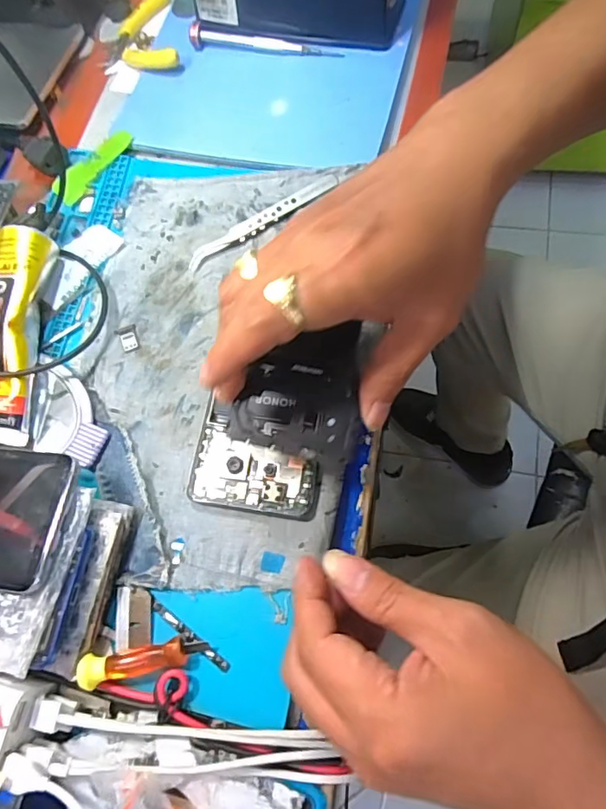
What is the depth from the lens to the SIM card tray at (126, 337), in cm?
34.2
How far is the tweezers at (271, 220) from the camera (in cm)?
35.7
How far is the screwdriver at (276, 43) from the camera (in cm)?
40.4
